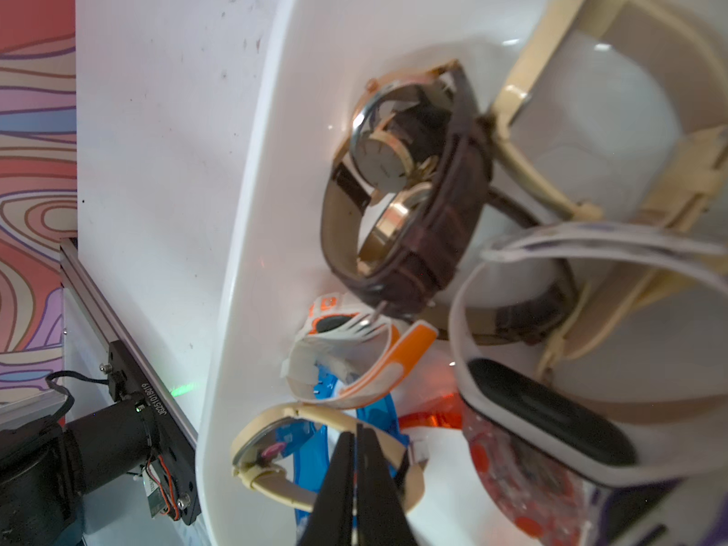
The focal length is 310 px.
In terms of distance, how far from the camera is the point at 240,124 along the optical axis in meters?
0.192

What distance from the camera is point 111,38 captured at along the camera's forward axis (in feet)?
0.909

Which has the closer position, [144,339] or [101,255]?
[144,339]

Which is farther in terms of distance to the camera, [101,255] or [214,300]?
[101,255]

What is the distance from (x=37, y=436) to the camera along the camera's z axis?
239 millimetres

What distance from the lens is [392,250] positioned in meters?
0.073

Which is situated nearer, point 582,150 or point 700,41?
point 700,41

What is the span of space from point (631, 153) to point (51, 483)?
41.0 cm

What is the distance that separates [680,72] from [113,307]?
473 mm

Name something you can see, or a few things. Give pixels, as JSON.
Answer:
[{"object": "brown leather watch", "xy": [409, 189]}, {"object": "cream-strapped watch", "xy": [262, 453]}]

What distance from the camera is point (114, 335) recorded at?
358mm

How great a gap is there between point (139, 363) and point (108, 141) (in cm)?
21.7

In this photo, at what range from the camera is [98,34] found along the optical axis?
0.955 ft

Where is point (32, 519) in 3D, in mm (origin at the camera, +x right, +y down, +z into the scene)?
(-251, 175, 229)

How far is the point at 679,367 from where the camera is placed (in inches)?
3.66

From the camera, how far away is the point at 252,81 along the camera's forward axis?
0.181 meters

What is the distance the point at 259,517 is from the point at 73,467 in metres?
0.219

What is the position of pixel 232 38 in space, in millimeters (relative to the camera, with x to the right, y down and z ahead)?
(-80, -134, 186)
